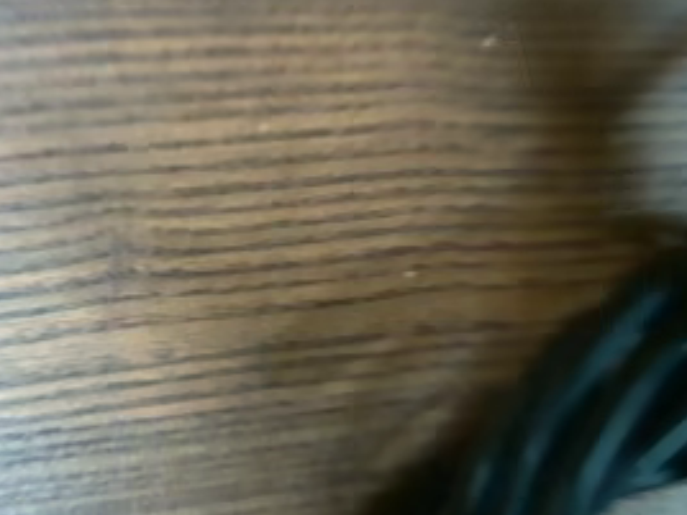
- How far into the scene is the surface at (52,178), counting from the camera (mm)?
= 107
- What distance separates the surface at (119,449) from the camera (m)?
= 0.120
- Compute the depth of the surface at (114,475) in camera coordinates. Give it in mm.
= 121
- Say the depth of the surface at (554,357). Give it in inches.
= 4.9
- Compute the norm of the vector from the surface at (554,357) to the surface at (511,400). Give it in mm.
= 10
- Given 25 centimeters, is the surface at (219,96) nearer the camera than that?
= yes
